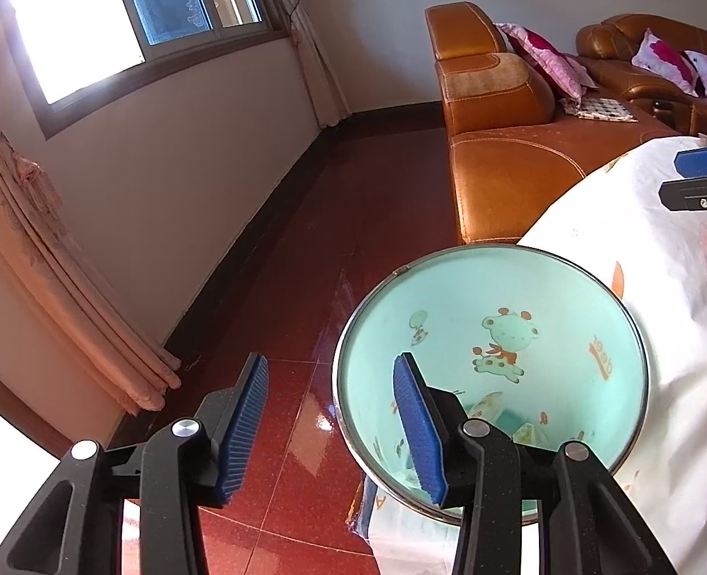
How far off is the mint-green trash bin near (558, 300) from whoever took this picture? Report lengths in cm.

27.1 centimeters

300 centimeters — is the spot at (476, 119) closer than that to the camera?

Yes

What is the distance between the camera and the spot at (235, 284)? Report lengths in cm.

140.5 centimeters

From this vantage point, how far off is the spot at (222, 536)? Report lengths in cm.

64.6 centimeters

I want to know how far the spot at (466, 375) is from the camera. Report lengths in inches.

15.2 inches

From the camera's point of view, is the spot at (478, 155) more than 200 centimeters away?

No

